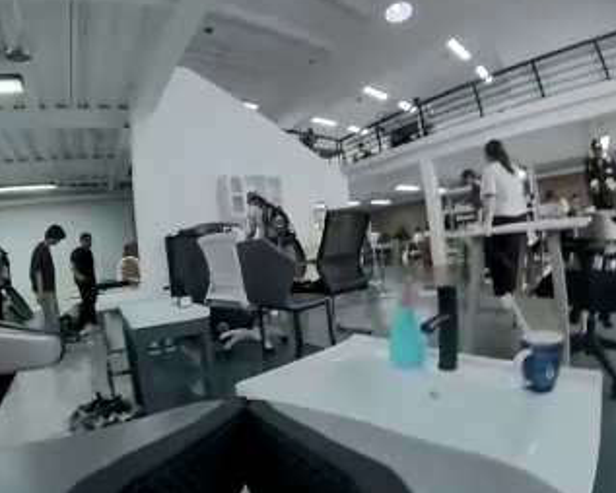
the point at (2,286) behind the point at (181,330) (depth): 2.9 feet
the point at (358,354)/the point at (170,162) farther from lens: the point at (170,162)
camera-nearest of the point at (8,185) and the point at (455,255): the point at (8,185)
the point at (168,117) camera range: 11.0 feet
distance the point at (8,185) to the point at (170,162): 10.6 feet
range the point at (358,354) to the point at (168,117): 12.4 feet
Euclidean the point at (455,255)–the point at (181,330): 20.3 feet
